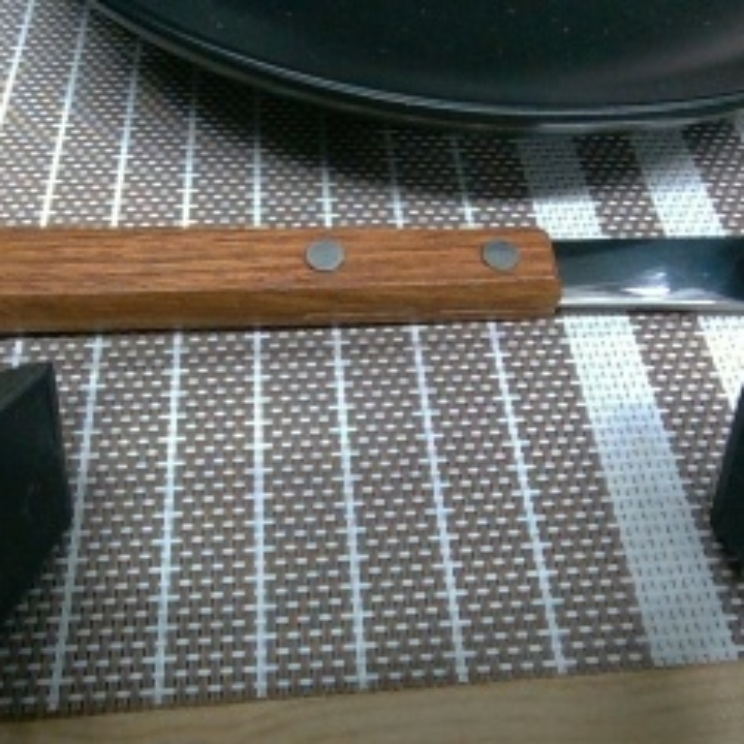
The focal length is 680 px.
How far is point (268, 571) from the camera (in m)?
0.091
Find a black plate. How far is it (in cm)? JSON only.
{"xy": [475, 63], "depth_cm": 12.3}
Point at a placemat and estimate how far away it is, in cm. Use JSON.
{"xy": [395, 503], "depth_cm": 9.6}
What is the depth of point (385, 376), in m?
0.105
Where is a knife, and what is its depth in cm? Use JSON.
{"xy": [7, 280], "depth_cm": 9.9}
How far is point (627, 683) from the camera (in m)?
0.085
